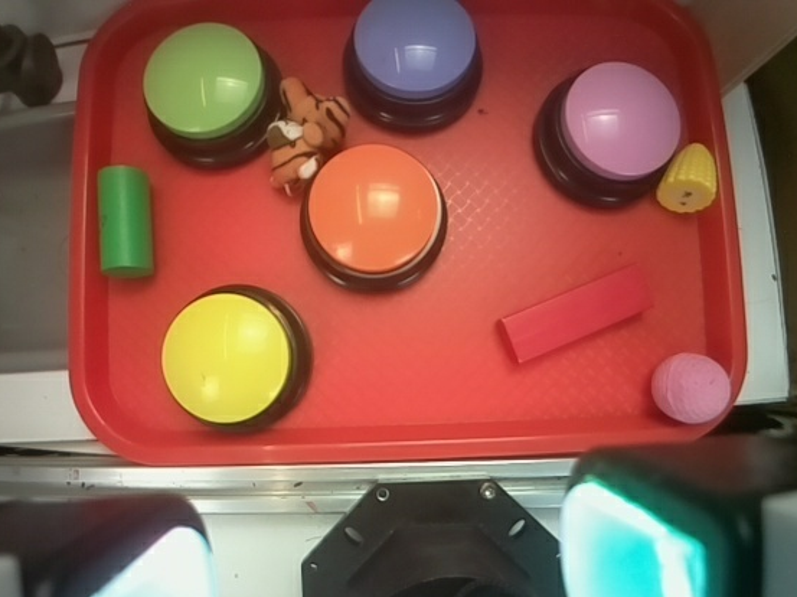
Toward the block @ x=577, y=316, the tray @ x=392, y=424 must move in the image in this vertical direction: up.
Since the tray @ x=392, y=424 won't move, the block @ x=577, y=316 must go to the left in the image to meet it.
